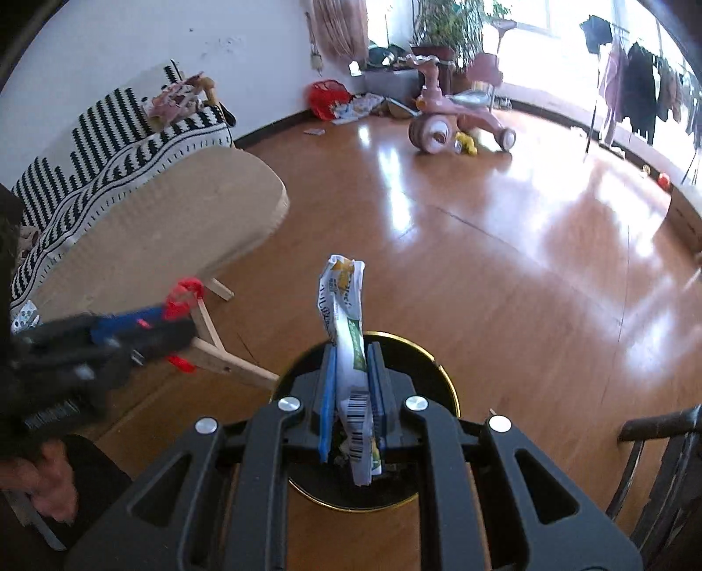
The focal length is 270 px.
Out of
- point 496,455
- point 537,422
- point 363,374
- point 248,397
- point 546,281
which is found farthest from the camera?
point 546,281

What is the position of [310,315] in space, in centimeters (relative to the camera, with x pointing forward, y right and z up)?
(73.0, -11.4, -7.2)

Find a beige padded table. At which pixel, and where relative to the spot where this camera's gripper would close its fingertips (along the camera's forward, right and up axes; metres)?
(176, 220), offset (0.176, -0.245, 0.132)

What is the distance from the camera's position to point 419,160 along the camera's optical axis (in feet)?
4.040

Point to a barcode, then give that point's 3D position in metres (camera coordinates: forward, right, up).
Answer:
(356, 421), at (0.102, 0.002, -0.055)

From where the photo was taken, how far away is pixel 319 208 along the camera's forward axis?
1.052m

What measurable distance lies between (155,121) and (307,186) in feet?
3.332

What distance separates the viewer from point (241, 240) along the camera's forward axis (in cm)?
24.5

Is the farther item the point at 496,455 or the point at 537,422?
the point at 537,422

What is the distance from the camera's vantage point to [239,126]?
1.645 meters

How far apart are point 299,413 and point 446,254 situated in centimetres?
80.8

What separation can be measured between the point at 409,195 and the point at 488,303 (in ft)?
1.878

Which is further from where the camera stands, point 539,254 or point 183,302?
point 539,254

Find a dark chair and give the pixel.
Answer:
[674, 472]

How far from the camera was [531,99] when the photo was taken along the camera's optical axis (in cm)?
183.7

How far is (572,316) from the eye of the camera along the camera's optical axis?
59.0 centimetres

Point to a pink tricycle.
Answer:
(456,119)

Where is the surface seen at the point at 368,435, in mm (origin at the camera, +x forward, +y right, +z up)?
(99, 7, -61)

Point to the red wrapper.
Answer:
(184,294)

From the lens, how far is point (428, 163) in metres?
1.204

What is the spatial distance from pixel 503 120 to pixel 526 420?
2.337 meters

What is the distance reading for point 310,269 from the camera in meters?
0.842

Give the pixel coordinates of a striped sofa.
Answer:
(110, 132)
